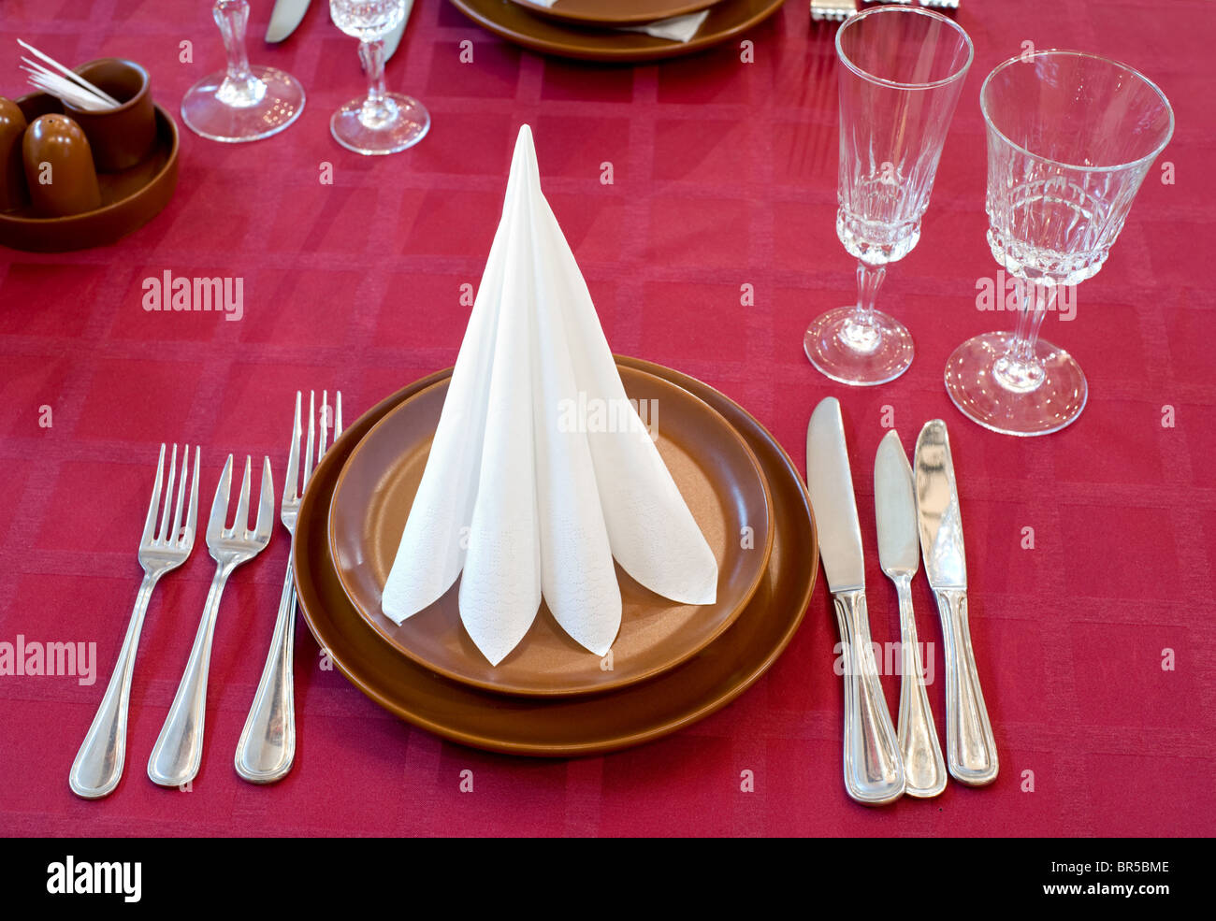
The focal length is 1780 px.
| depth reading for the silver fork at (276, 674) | 0.865 metres |
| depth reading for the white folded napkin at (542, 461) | 0.826 metres |
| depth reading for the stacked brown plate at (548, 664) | 0.839 metres |
